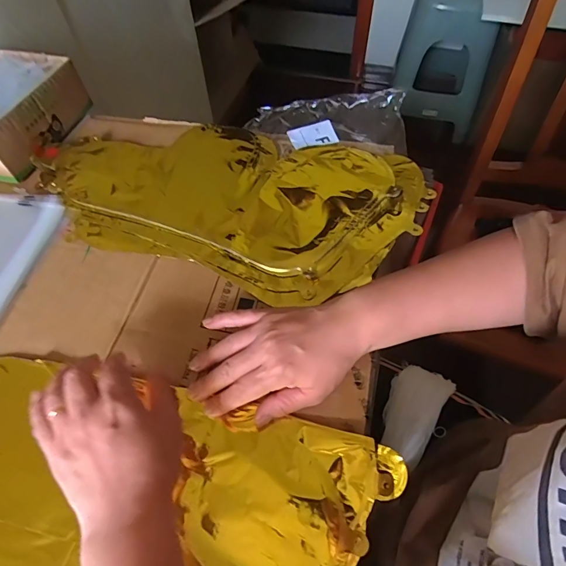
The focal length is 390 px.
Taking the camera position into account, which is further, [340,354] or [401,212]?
[401,212]

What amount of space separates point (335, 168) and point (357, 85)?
181.5 cm

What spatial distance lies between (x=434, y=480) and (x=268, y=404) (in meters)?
0.222

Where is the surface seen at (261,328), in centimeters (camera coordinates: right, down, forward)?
(-1.9, 4.0, 33.4)

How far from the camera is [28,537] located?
0.955 feet

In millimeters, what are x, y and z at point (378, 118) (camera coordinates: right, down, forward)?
(132, -228, 534)

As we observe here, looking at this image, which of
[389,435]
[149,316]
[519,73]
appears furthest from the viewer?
[519,73]

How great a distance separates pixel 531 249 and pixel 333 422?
22.0 centimetres

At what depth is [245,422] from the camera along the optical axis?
1.101 ft

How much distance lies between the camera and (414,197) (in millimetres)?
465

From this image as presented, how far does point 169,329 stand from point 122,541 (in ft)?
0.633

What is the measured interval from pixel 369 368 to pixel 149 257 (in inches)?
10.31

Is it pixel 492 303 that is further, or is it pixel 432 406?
pixel 432 406

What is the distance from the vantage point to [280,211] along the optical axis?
45.7cm

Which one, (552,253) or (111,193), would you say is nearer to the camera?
(552,253)

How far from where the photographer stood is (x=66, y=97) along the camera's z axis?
0.540 meters

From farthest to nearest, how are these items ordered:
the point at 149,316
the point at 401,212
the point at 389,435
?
1. the point at 389,435
2. the point at 401,212
3. the point at 149,316

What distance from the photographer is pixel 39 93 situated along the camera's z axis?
50.2cm

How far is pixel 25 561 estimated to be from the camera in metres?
0.283

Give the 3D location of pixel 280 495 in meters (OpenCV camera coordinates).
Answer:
(-0.002, 0.167, 0.303)

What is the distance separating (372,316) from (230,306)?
0.150 m

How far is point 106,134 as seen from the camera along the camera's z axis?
56.1 centimetres

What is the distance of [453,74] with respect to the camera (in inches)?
85.82
